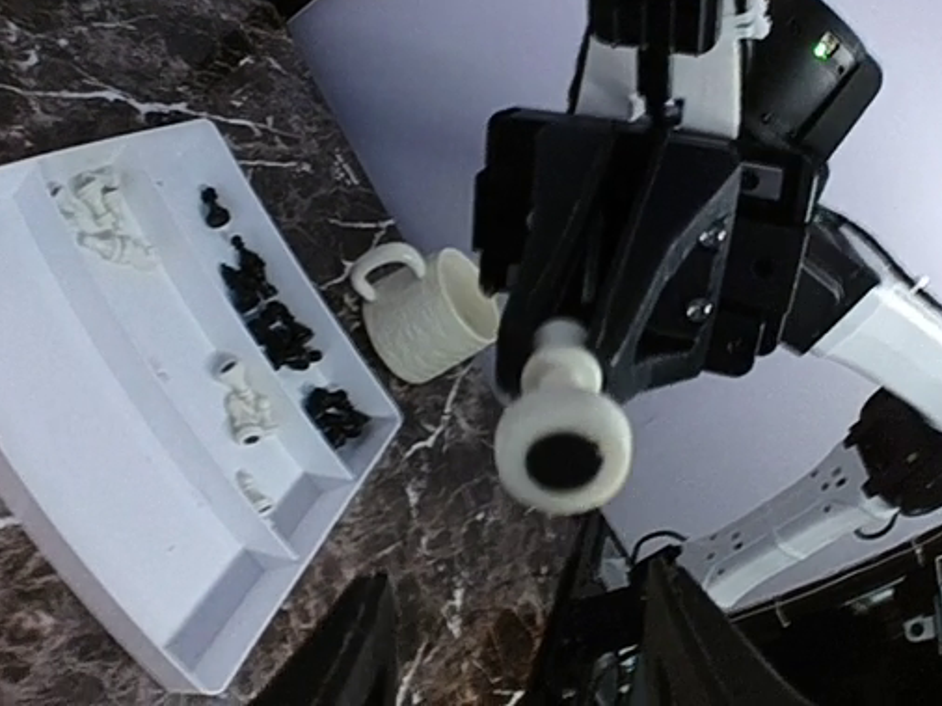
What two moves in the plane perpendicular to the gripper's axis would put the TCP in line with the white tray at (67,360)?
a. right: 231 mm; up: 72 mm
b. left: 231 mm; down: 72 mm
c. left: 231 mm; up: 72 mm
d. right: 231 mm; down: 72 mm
b
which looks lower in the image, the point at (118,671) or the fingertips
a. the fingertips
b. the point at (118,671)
b
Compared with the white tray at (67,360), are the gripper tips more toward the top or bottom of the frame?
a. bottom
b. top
a
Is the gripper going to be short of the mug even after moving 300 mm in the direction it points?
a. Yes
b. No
a
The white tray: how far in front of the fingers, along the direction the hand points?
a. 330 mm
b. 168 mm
b
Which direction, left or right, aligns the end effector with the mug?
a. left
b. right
a
